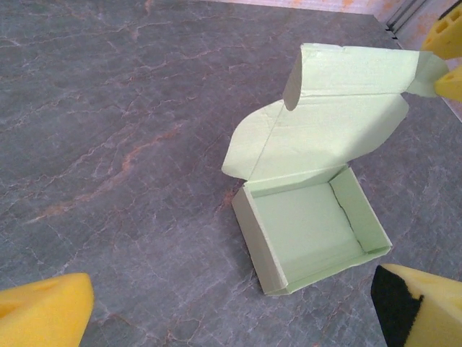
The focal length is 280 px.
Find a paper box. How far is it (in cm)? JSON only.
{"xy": [310, 225], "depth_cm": 33.0}
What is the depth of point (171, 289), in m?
0.25
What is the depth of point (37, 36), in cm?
32.9
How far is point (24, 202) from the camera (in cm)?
24.5
